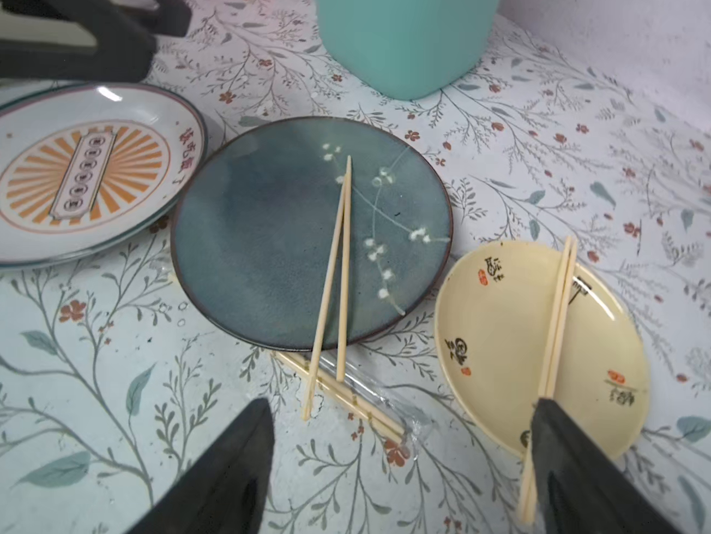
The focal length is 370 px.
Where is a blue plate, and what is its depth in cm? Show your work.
Pixel: (252, 232)
Endpoints: (173, 256), (450, 208)
Apparent span = √((450 − 173)² + (256 − 208)²) = 281 px
Actual span ≈ 21.1 cm
Depth = focal length × actual span / apparent span = 370 × 21.1 / 281 = 27.8 cm
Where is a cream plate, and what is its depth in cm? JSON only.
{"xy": [495, 294], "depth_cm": 29.4}
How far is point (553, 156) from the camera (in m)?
0.41
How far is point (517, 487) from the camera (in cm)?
22.1
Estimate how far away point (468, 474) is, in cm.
22.2
